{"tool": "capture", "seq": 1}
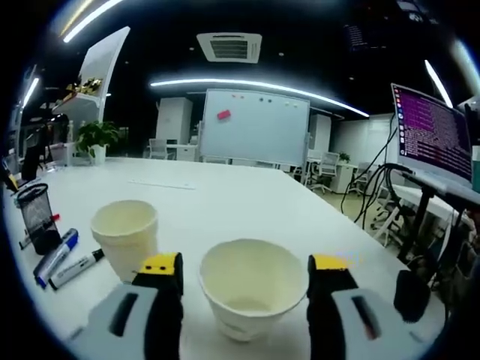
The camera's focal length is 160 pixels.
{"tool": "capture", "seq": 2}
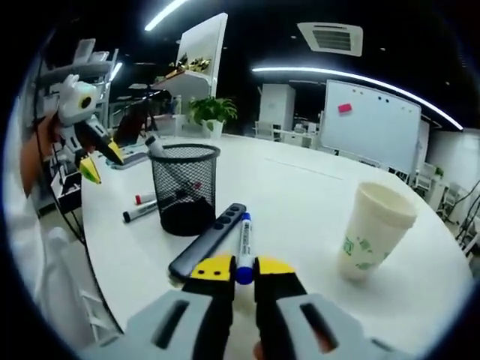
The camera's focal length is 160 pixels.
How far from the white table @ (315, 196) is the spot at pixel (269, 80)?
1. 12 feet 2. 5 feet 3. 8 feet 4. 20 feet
4.
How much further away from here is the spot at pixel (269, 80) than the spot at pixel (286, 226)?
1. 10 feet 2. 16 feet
2.
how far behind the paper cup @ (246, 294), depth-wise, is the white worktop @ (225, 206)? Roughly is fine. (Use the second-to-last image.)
1 foot
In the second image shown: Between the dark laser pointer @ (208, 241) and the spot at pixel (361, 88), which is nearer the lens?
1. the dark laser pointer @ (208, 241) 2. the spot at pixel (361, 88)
1.
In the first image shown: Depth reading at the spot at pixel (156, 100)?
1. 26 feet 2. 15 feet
2.
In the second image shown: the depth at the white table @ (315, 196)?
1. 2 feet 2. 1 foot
2.
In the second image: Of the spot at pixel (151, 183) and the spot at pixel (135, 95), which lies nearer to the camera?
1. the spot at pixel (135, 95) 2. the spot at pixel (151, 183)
2.
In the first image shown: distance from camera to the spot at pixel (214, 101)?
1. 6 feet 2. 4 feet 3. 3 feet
2.
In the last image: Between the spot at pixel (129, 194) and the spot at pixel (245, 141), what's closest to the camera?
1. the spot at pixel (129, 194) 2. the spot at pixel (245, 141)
1.
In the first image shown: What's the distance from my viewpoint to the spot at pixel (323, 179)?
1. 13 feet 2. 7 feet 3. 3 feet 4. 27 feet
1.
